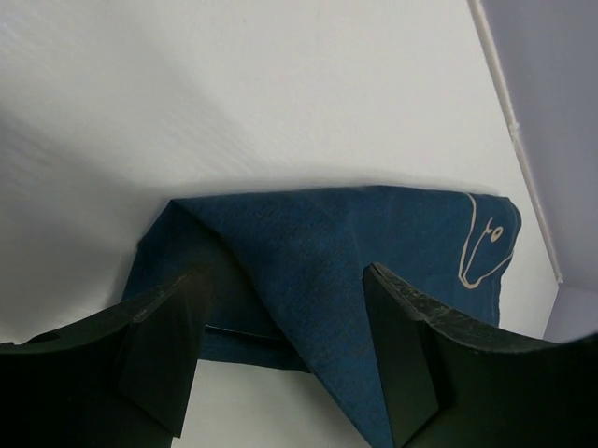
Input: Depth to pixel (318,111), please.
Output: 8.2 inches
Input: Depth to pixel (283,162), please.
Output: 7.8 inches
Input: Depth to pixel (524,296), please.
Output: 23.1 inches
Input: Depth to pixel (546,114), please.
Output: 16.4 inches
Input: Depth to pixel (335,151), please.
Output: 8.8 inches
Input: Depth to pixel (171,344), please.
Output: 4.2 inches
